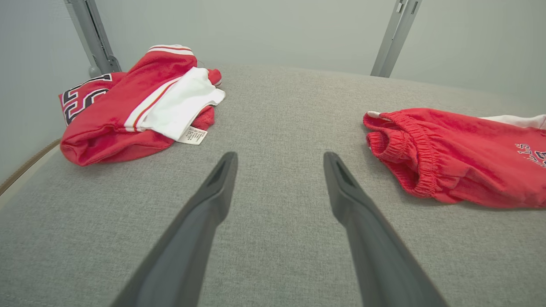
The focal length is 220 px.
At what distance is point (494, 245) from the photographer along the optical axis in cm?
20.2

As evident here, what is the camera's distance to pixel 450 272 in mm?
187

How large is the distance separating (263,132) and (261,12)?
56.3cm

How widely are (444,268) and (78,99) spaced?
43.8 cm

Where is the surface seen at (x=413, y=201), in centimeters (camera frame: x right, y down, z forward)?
(15.0, 5.2, 22.7)

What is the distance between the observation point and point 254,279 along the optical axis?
0.585 feet

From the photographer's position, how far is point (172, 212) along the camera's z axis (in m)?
0.205

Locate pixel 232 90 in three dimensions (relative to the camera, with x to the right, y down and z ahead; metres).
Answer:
(-0.070, -0.109, 0.365)

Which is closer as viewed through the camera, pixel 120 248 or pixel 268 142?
pixel 120 248

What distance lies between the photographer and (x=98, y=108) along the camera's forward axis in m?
0.244

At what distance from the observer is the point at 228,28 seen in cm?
69.7

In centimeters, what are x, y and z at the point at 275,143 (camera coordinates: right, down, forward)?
(0.4, -1.3, 27.3)

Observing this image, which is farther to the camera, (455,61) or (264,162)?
(455,61)

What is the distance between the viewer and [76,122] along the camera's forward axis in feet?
0.726

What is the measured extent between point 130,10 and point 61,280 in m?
0.827

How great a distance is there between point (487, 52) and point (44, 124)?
1355 mm

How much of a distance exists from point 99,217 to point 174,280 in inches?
7.76

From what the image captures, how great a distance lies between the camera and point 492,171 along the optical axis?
0.208m

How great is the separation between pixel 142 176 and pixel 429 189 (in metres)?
0.295

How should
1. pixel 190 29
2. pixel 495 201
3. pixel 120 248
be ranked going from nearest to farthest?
pixel 120 248 → pixel 495 201 → pixel 190 29

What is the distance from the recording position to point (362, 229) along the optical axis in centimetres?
6.8

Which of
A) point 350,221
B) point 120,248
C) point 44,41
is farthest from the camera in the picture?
point 44,41

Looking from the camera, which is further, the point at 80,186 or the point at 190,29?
the point at 190,29
